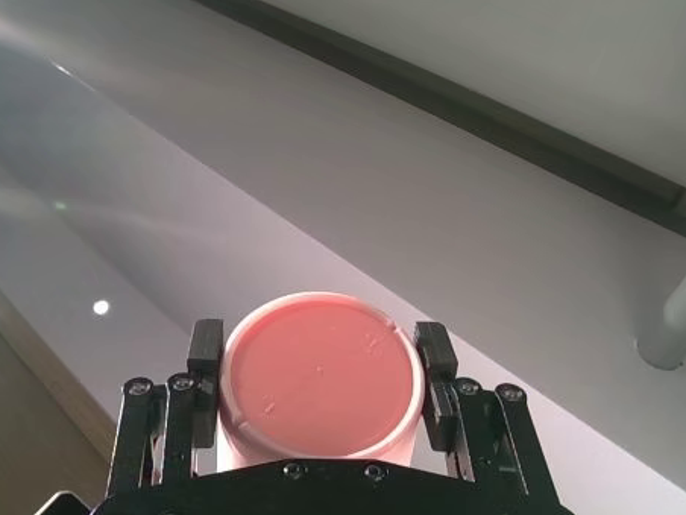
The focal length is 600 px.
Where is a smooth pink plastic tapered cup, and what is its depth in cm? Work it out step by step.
Position in the image: (320, 374)
Opposite edges: (220, 382), (422, 382)
Size in pixels = 422 − 220 = 202 px
Physical size ≈ 5.3 cm
Depth = focal length × physical size / size in pixels = 600 × 5.3 / 202 = 15.7 cm
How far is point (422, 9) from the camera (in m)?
0.91
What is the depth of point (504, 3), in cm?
81.0
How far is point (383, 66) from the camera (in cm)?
108.5
